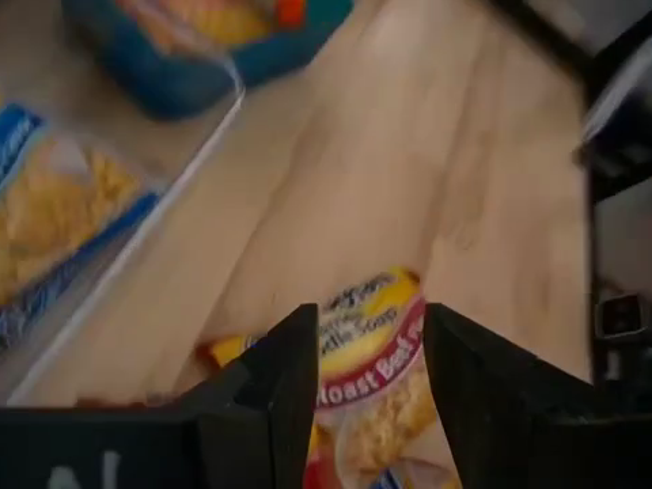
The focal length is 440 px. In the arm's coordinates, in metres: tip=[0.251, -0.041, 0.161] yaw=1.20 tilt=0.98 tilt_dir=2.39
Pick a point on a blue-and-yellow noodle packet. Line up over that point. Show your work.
Blue-and-yellow noodle packet: at (21, 197)
Spot straight below the gripper: (205, 422)
Gap right in the picture ≈ -0.109 m
Gap up in the picture ≈ 0.084 m
Picture right, in the arm's axes = (cos(yaw), sin(yaw)) = (cos(1.20), sin(1.20)) = (0.362, 0.932)
Picture up, in the arm's axes = (-sin(yaw), cos(yaw)) = (-0.932, 0.362)
Move = gap right × picture right + gap up × picture up = -0.109 × (0.362, 0.932) + 0.084 × (-0.932, 0.362) = (-0.118, -0.071) m
Target = tip + move = (0.251, -0.041) + (-0.118, -0.071) = (0.133, -0.112) m
Length of the move = √((-0.118)² + (-0.071)²) = 0.138 m
Lined up before the move (within 0.02 m)? 0.138 ≥ 0.02, so no
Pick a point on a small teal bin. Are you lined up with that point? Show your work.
Small teal bin: at (177, 83)
Spot straight below the gripper: (205, 422)
Gap right in the picture ≈ -0.058 m
Gap up in the picture ≈ 0.185 m
Picture right, in the arm's axes = (cos(yaw), sin(yaw)) = (cos(1.20), sin(1.20)) = (0.362, 0.932)
Picture up, in the arm's axes = (-sin(yaw), cos(yaw)) = (-0.932, 0.362)
Move = gap right × picture right + gap up × picture up = -0.058 × (0.362, 0.932) + 0.185 × (-0.932, 0.362) = (-0.193, 0.013) m
Target = tip + move = (0.251, -0.041) + (-0.193, 0.013) = (0.058, -0.028) m
Length of the move = √((-0.193)² + 0.013²) = 0.193 m
Lined up (within 0.02 m)? 0.193 ≥ 0.02, so no
